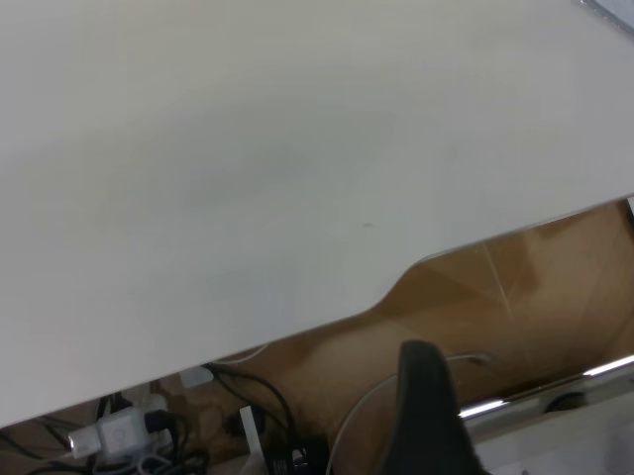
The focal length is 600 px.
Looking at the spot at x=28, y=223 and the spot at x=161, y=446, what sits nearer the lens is the spot at x=28, y=223.
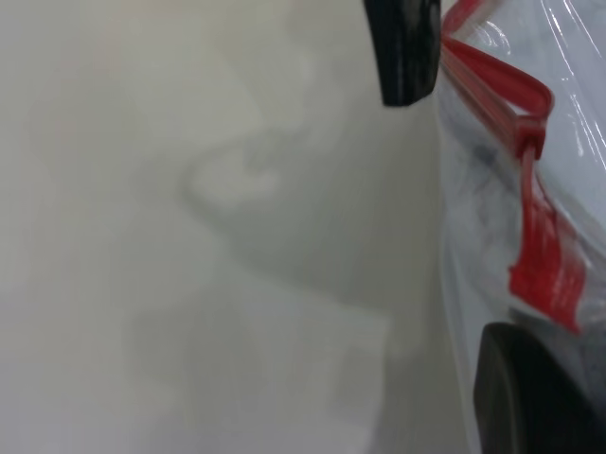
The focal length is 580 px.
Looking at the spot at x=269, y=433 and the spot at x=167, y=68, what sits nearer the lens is the spot at x=269, y=433.
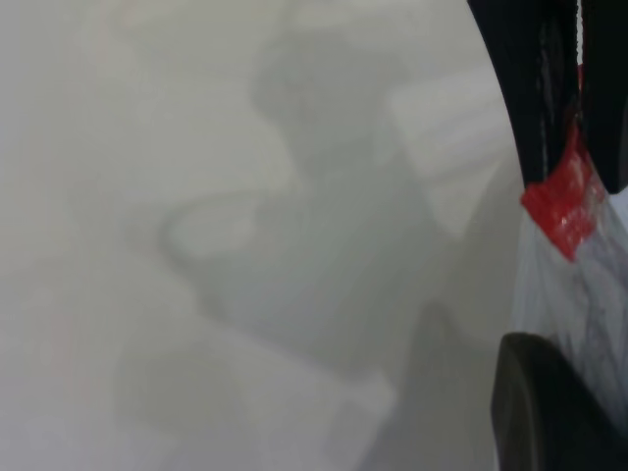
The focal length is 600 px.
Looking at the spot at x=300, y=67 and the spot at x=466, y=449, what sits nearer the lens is the spot at x=466, y=449.
